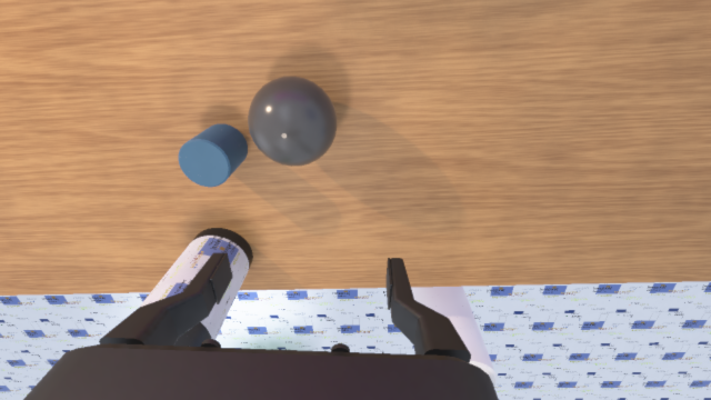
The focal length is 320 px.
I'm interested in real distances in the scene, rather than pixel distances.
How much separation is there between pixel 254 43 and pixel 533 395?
95.80 inches

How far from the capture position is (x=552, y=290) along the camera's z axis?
5.086 ft

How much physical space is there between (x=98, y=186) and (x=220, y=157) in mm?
163

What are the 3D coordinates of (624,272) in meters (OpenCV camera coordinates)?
(0.293, 0.079, 0.350)

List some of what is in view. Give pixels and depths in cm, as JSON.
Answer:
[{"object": "ball", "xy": [292, 121], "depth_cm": 21.4}, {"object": "cylinder", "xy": [213, 155], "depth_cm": 24.7}]

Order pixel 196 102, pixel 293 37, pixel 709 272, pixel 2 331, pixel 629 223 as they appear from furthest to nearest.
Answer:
pixel 2 331, pixel 709 272, pixel 629 223, pixel 196 102, pixel 293 37

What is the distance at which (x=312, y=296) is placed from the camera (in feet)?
5.26

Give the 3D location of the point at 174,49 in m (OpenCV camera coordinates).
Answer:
(-0.143, -0.119, 0.255)

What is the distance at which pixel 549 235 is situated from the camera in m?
0.33

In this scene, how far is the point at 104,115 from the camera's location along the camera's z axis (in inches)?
11.06

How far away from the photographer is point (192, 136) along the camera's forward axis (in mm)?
288

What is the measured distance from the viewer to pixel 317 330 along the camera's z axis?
172.2 cm

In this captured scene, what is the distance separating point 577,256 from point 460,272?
12.2 centimetres

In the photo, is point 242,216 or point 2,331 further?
point 2,331

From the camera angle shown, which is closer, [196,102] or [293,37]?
[293,37]

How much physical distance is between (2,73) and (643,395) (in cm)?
290.3

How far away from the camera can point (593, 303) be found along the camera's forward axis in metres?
1.58

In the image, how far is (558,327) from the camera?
1.67m
